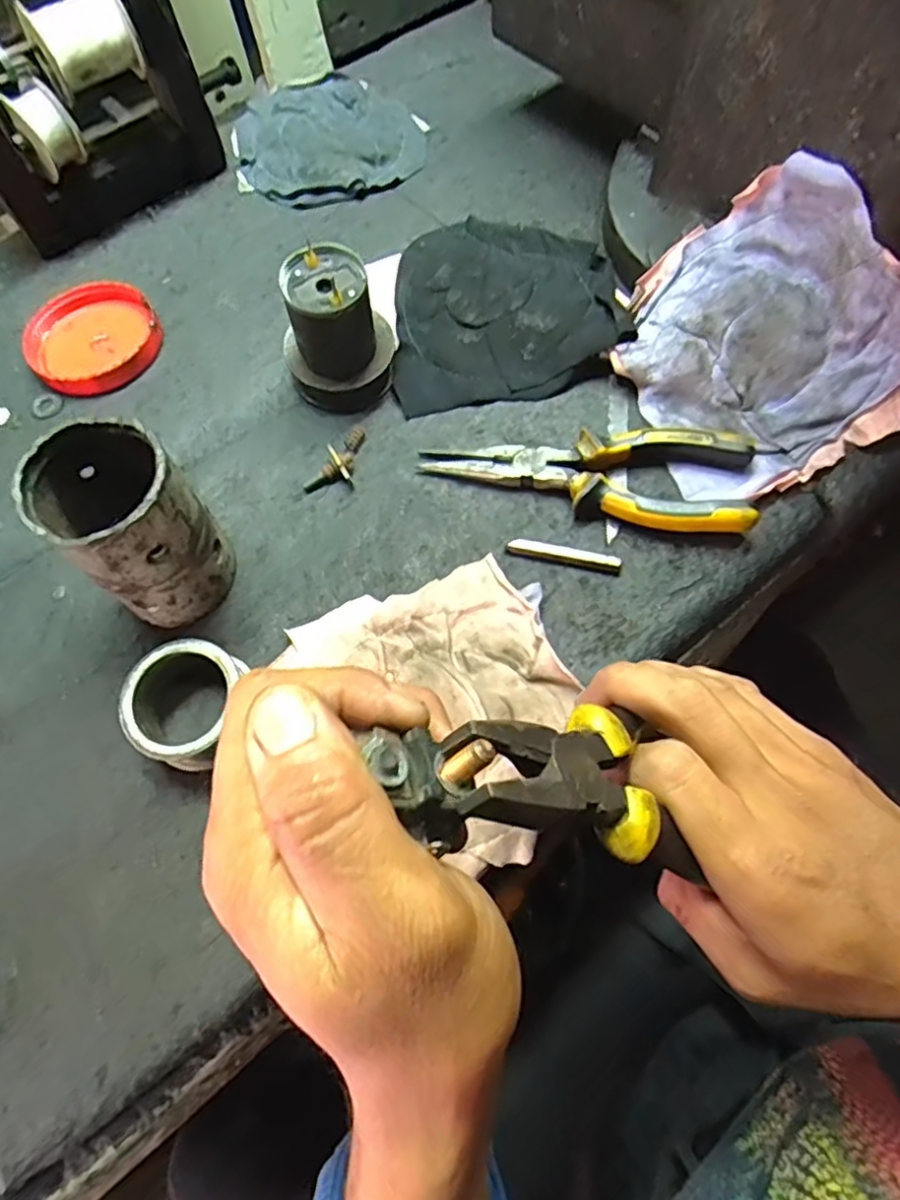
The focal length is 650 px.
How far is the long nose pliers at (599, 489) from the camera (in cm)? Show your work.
Opposite edges: (418, 453), (746, 466)
True size parallel to the image plane: about 19.4 cm
Apparent size = sqrt((746 - 418)^2 + (466 - 453)^2) = 328 px
Distance from the camera = focal length * true size / apparent size = 650 * 19.4 / 328 = 38.4 cm
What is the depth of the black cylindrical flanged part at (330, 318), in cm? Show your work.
Opposite edges: (297, 250), (366, 411)
True size parallel to the image plane: about 11.1 cm
Apparent size = sqrt((366 - 297)^2 + (411 - 250)^2) = 175 px
Distance from the camera = focal length * true size / apparent size = 650 * 11.1 / 175 = 41.2 cm
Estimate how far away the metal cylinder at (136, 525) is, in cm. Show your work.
Opposite edges: (38, 440), (228, 595)
True size parallel to the image plane: about 12.9 cm
Apparent size = sqrt((228 - 38)^2 + (595 - 440)^2) = 245 px
Distance from the camera = focal length * true size / apparent size = 650 * 12.9 / 245 = 34.2 cm
